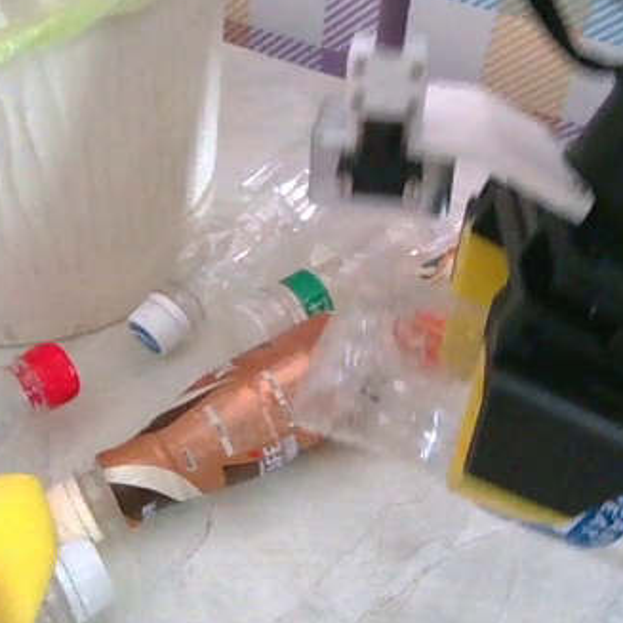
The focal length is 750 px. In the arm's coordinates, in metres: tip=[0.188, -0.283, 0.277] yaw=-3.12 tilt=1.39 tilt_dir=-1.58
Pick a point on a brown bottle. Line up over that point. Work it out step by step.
Brown bottle: pixel (229, 433)
Going straight down, the gripper lands: below the picture
Offset right in the picture ≈ -0.059 m
Offset up in the picture ≈ 0.166 m
Picture right, in the arm's axes = (cos(yaw), sin(yaw)) = (cos(-3.12), sin(-3.12)) = (-1.000, -0.022)
Picture up, in the arm's axes = (-sin(yaw), cos(yaw)) = (0.022, -1.000)
Move = offset right · picture right + offset up · picture up = -0.059 · (-1.000, -0.022) + 0.166 · (0.022, -1.000) = (0.063, -0.165) m
Goal = tip + move = (0.188, -0.283) + (0.063, -0.165) = (0.251, -0.448) m
Length of the move = √(0.063² + (-0.165)²) = 0.177 m
Lined up before moving (within 0.02 m)? 0.177 ≥ 0.02, so no
